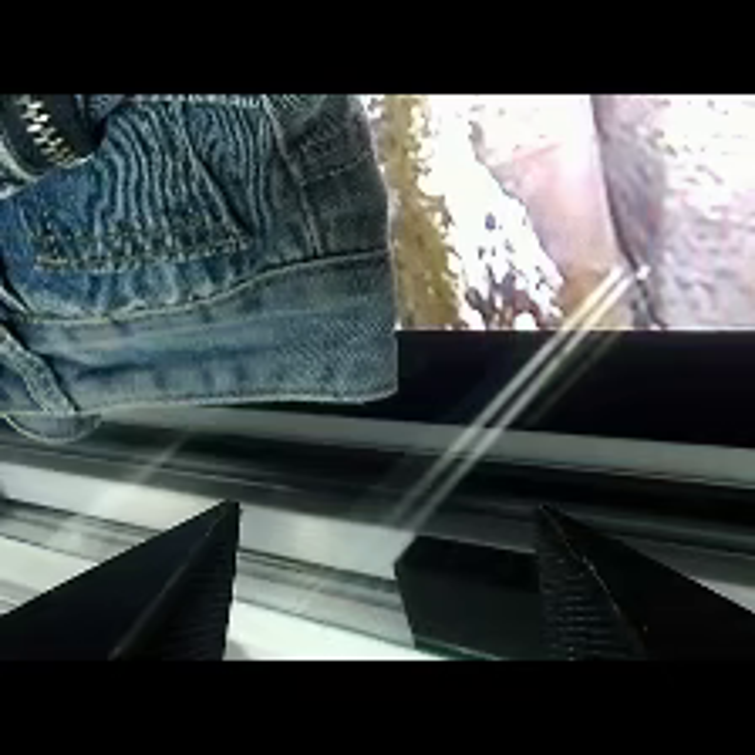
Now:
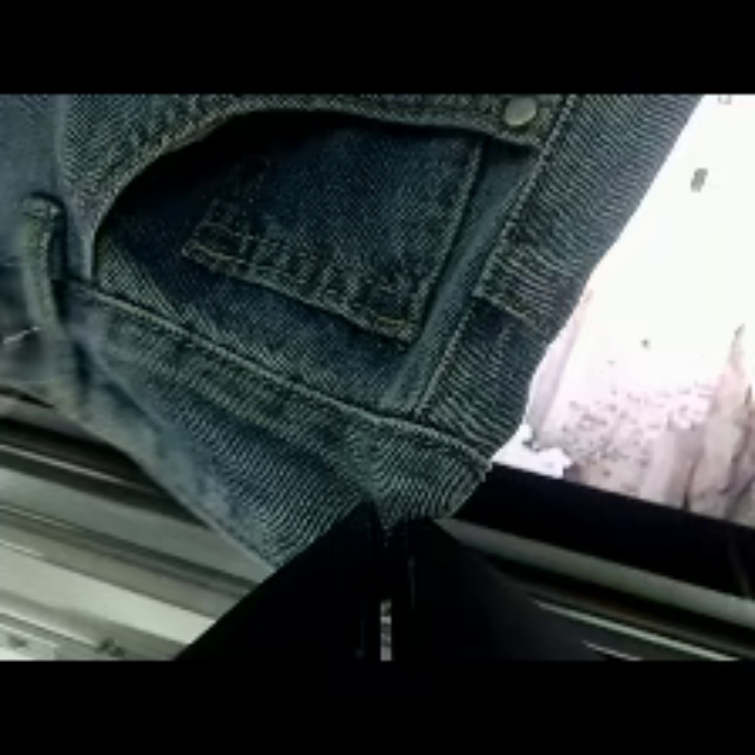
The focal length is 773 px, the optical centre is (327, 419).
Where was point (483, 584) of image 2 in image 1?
on the gripper
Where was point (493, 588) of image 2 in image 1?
on the gripper
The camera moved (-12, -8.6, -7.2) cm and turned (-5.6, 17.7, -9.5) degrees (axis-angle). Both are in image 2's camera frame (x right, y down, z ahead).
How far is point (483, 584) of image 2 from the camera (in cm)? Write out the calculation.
Match in image 1: it moves with the camera, so can't triangulate
Depth ≈ 12.7 cm
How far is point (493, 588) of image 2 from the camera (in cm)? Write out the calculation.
Match in image 1: it moves with the camera, so can't triangulate
Depth ≈ 12.5 cm
